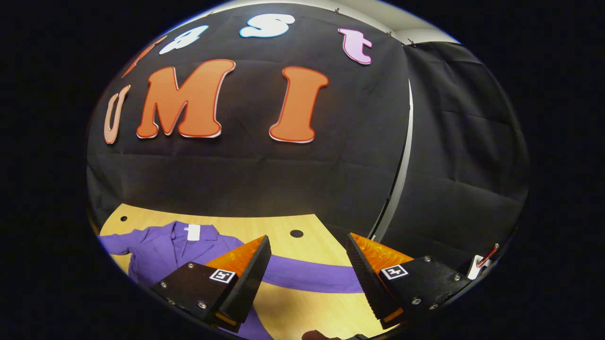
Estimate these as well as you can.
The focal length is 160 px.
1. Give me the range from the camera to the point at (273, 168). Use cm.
The point at (273, 168) sits about 54 cm away.
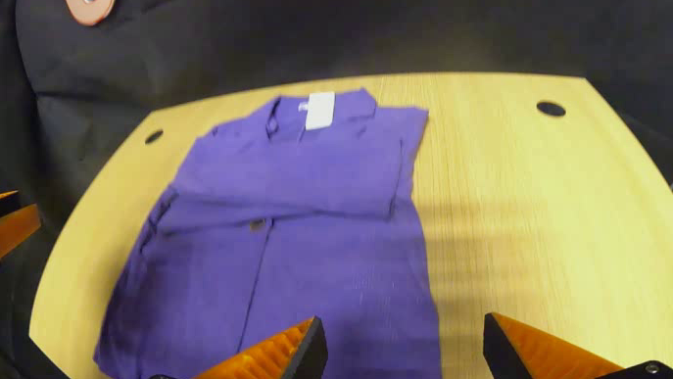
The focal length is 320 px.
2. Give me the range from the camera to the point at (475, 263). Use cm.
The point at (475, 263) sits about 26 cm away.
